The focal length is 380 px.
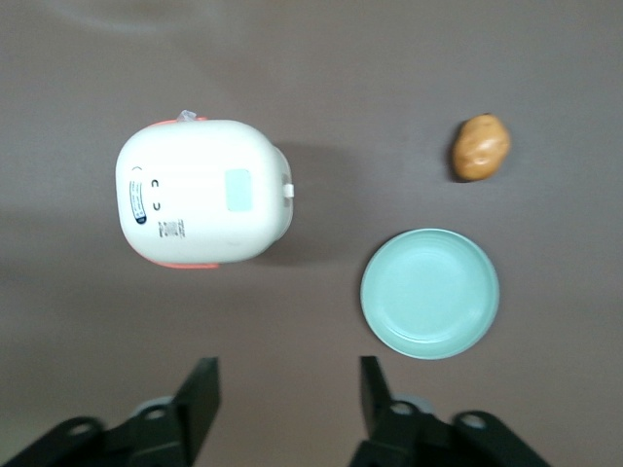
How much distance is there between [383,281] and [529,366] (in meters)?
0.27

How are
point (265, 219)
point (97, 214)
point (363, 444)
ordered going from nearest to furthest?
1. point (363, 444)
2. point (265, 219)
3. point (97, 214)

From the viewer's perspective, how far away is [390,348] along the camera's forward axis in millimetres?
593

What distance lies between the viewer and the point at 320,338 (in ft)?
1.97

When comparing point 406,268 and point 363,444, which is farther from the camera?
point 406,268

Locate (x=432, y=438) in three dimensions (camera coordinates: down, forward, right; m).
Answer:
(0.054, 0.097, 0.031)

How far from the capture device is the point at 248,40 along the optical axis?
57.1cm

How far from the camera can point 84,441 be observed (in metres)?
0.09

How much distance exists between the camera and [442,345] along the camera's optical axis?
0.57 meters

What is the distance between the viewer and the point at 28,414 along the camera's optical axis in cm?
65.6

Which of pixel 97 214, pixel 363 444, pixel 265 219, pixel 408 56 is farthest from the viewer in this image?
pixel 97 214

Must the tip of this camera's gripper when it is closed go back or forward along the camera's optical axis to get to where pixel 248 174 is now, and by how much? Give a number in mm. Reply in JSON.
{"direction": "forward", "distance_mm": 254}

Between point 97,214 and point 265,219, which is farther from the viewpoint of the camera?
point 97,214

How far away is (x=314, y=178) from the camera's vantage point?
0.58 metres

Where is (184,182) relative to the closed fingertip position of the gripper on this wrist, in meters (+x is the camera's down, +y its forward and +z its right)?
(-0.110, 0.256, -0.134)

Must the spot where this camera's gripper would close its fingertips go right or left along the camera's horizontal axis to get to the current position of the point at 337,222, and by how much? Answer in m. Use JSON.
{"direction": "right", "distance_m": 0.043}

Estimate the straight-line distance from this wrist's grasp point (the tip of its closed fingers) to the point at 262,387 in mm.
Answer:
509

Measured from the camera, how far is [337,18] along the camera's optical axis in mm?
557

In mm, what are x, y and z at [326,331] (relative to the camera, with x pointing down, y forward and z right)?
(155, 599, 17)

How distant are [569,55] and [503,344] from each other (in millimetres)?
438

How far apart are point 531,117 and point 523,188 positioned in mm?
104

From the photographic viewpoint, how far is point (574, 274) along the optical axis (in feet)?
1.84

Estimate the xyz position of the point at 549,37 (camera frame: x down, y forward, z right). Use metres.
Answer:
(-0.284, 0.535, 0.337)

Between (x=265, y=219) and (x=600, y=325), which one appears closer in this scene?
(x=265, y=219)

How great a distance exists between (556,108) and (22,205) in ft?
2.82

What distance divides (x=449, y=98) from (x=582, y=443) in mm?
573

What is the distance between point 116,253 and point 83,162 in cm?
15.7
